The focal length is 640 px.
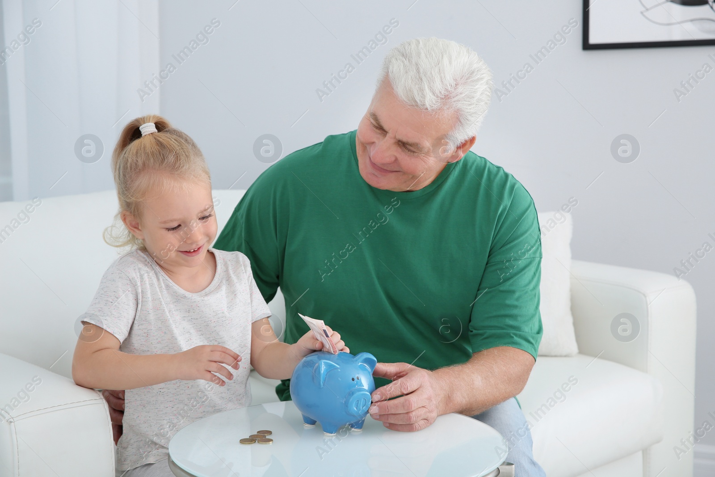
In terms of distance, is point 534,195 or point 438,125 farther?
point 534,195

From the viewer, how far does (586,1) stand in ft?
7.65

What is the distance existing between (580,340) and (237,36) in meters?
1.70

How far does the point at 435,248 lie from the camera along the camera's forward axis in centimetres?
143

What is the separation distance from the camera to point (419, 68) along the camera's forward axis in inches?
50.7

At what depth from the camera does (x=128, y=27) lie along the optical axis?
2.39 metres

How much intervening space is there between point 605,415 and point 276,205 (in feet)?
3.38

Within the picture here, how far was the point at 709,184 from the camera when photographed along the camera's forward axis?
230cm

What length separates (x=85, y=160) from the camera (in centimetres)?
223

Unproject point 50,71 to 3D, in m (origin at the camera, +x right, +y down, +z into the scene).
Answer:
(-1.00, -0.55, 2.11)

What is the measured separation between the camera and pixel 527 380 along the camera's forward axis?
1.35 metres

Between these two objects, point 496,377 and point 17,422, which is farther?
point 496,377

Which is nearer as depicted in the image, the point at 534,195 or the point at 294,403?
the point at 294,403

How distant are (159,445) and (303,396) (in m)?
0.35

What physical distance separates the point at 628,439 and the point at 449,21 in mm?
1567

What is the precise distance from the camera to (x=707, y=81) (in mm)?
2268

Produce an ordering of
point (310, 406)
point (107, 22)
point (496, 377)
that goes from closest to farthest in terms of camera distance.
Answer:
point (310, 406) < point (496, 377) < point (107, 22)

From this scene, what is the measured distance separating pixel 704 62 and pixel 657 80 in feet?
0.52

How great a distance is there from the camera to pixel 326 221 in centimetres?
147

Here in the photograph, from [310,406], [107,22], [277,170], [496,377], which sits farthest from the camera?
[107,22]

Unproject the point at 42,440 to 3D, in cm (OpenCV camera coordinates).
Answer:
(-51, 33, 105)

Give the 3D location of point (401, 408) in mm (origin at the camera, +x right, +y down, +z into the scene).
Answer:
(68, 264, 1000)

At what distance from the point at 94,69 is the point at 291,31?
0.74 metres
